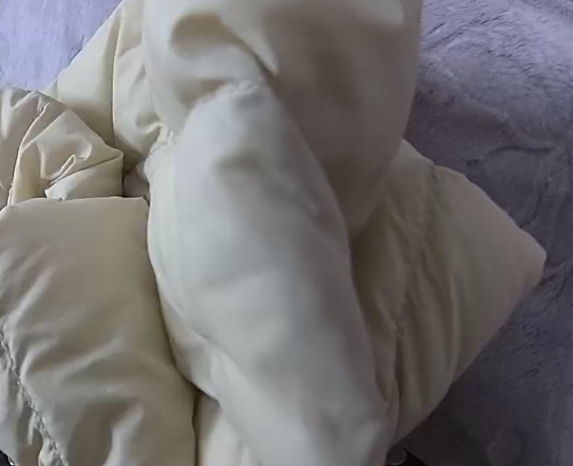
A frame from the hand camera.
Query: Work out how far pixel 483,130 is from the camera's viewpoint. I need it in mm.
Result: ~100 millimetres
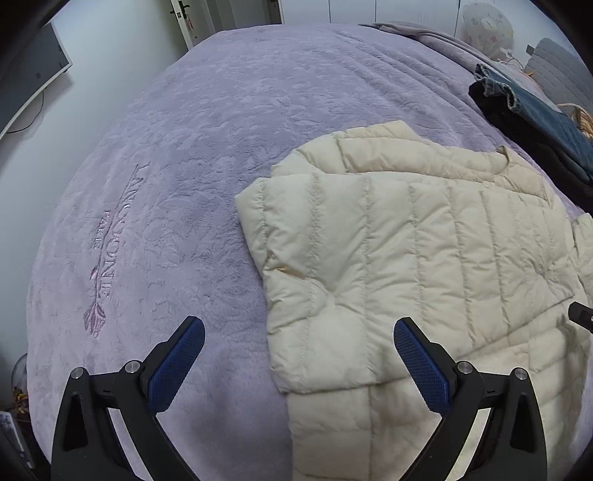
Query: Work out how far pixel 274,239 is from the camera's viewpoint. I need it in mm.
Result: ~149 millimetres
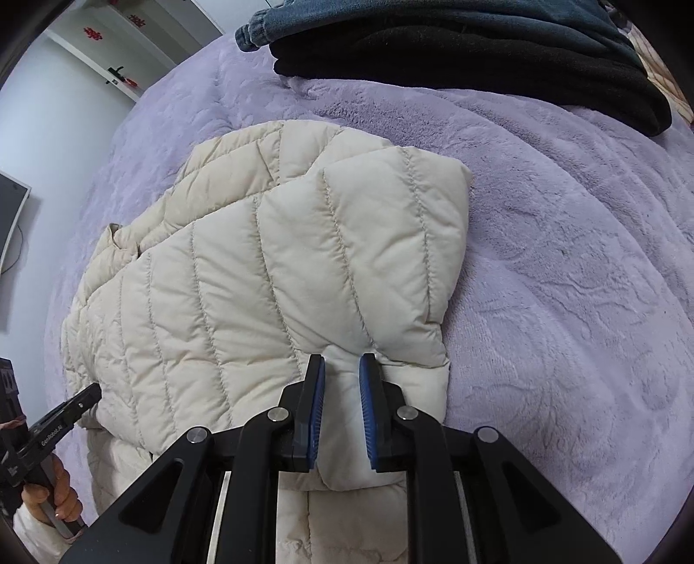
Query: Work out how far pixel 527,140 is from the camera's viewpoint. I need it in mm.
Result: ~105 millimetres
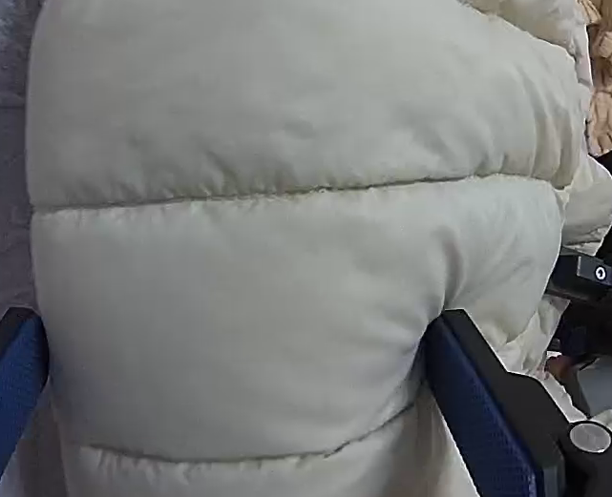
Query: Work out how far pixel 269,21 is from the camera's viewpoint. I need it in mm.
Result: ~88 millimetres
